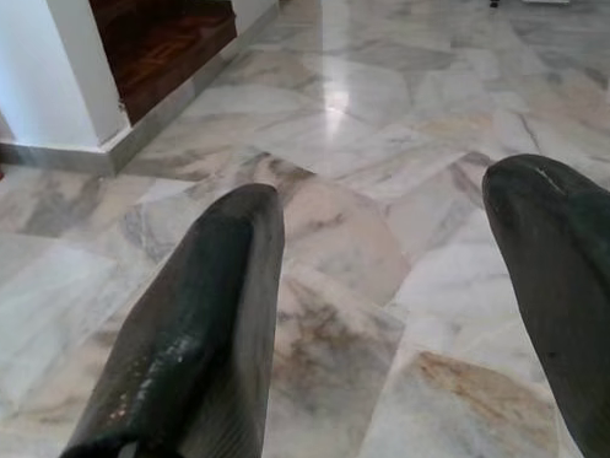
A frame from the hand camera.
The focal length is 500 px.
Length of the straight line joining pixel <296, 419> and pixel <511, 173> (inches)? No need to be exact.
It's about 34 inches.
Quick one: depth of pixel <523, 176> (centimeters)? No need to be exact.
Approximately 9 centimeters.
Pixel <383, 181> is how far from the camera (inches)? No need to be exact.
Depth: 54 inches.
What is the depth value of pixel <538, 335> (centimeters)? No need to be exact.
The camera is 8 centimeters from pixel <538, 335>.
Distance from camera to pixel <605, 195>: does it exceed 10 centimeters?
no
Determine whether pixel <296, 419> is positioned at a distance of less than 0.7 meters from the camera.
no
